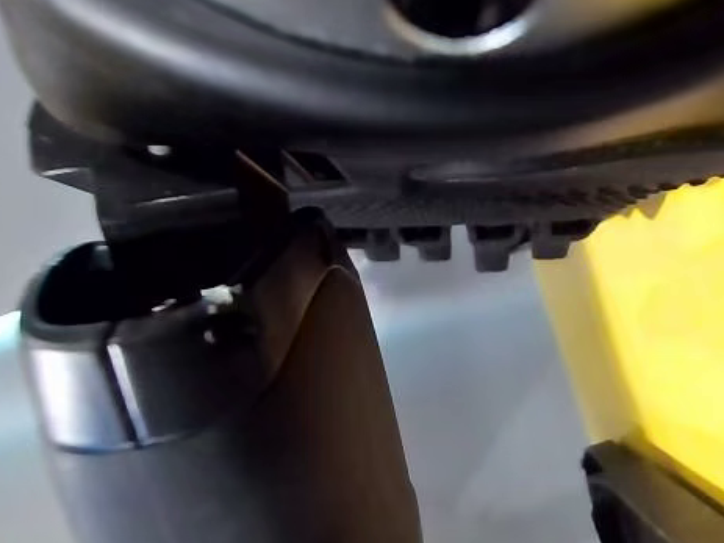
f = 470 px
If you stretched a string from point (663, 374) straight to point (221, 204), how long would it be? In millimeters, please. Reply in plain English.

distance from point (663, 374) to point (221, 204) is roughly 244 mm

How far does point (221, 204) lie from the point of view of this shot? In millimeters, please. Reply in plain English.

Point (221, 204) appears at a camera distance of 64 mm.

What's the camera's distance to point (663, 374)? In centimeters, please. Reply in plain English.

The estimated depth of point (663, 374) from the camera is 22.5 cm.

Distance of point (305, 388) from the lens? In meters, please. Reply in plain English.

The depth of point (305, 388) is 0.060 m.

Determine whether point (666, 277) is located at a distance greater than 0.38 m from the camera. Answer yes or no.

no

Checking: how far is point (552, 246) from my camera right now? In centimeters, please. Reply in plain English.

In this image, the depth of point (552, 246) is roughly 10.4 cm.

